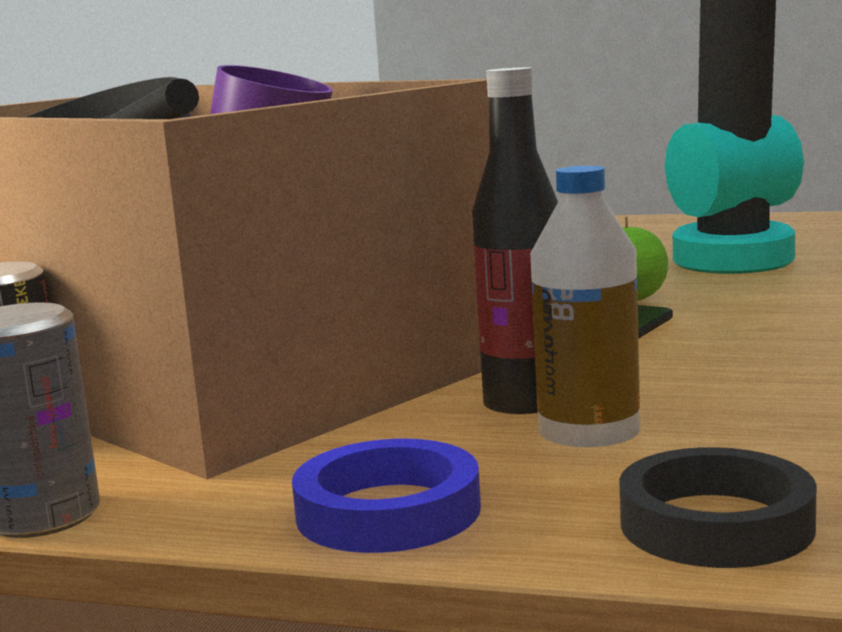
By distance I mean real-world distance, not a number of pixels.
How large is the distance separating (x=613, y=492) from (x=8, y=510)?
339 mm

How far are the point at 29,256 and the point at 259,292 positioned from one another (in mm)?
196

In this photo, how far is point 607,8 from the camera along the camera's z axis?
504.1cm

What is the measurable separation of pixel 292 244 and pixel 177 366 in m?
0.11

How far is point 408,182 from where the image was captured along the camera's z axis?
81.3cm

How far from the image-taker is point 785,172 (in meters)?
1.16

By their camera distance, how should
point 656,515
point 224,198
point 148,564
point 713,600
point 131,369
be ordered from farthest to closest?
point 131,369, point 224,198, point 148,564, point 656,515, point 713,600

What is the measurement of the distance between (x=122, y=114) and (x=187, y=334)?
20.3 cm

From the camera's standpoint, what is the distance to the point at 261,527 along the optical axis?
0.64 m

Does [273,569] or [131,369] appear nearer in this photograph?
[273,569]

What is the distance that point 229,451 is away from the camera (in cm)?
72.9

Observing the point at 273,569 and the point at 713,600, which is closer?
the point at 713,600

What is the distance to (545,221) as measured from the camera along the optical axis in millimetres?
768

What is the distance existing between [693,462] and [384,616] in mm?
192

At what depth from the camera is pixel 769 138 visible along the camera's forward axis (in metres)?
1.15

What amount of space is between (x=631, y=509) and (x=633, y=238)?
0.50 metres

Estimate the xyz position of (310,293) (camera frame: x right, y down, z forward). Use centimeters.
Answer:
(-7.3, -1.5, 76.1)

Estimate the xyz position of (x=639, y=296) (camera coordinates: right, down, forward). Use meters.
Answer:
(0.200, -0.018, 1.058)

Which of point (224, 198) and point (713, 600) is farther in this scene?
point (224, 198)

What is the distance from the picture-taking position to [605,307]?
70.6 centimetres

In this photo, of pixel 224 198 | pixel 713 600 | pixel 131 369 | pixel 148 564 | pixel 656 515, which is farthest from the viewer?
pixel 131 369

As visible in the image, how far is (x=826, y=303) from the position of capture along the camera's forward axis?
1025 millimetres

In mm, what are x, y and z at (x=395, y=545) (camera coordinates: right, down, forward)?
(-13, 119, 602)
